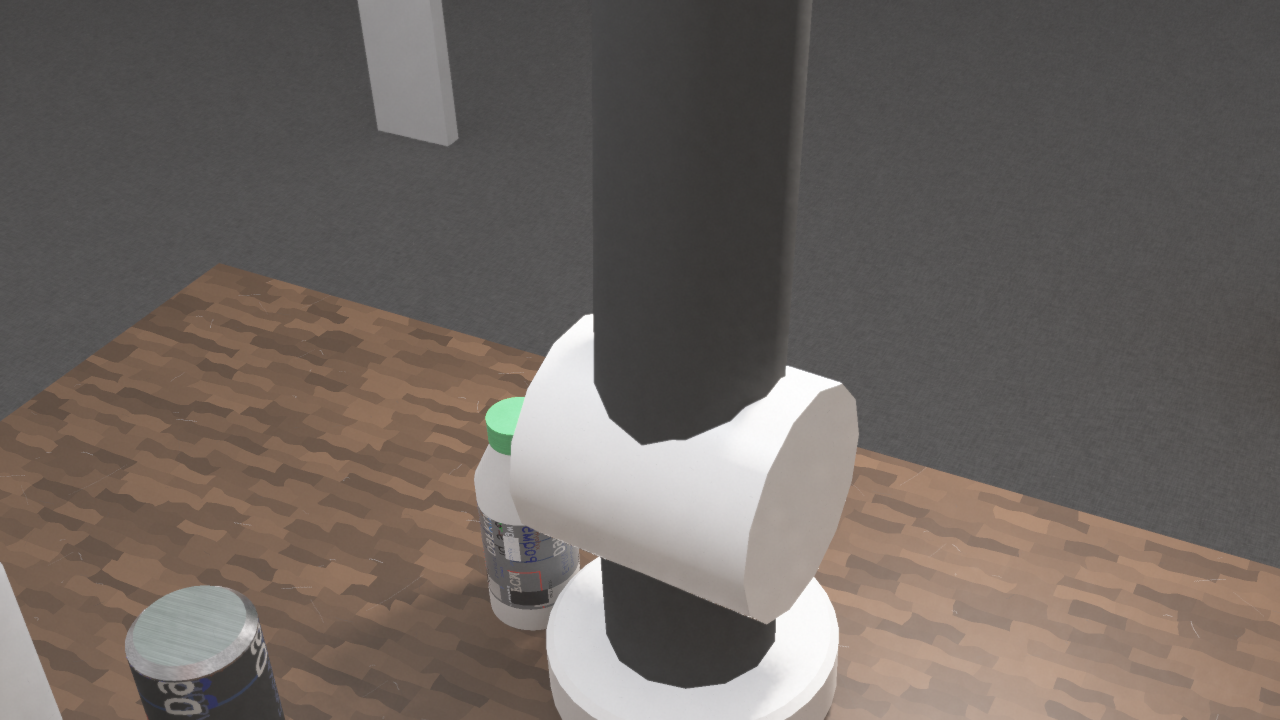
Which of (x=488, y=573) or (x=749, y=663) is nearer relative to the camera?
(x=749, y=663)

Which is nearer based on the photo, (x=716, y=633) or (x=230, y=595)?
(x=230, y=595)

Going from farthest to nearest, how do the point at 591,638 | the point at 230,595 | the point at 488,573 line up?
the point at 488,573 → the point at 591,638 → the point at 230,595

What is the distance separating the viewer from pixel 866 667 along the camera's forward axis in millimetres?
760

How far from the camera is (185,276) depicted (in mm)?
2640

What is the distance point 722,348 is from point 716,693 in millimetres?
187

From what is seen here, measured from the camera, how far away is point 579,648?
2.398ft

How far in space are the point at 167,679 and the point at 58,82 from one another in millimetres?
3014

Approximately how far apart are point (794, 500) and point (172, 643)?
26.0cm

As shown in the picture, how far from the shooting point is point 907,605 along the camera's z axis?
2.605ft

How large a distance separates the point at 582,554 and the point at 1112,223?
2.041m

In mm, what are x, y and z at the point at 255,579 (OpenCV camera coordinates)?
(-210, 120, 830)

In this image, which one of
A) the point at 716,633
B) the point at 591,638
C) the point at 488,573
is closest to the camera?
the point at 716,633

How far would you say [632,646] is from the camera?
708 mm

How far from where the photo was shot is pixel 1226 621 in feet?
2.544

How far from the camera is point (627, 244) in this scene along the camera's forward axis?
0.593 metres

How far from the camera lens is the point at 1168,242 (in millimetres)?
2598

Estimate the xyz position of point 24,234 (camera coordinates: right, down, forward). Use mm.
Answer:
(-1124, -229, 2782)

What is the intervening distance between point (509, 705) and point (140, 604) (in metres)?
0.219

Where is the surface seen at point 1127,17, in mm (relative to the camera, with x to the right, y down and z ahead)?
(1076, -756, 3361)

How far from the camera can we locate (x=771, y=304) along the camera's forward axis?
608 millimetres

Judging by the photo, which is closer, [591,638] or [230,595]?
[230,595]

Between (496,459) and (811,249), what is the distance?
1936 mm
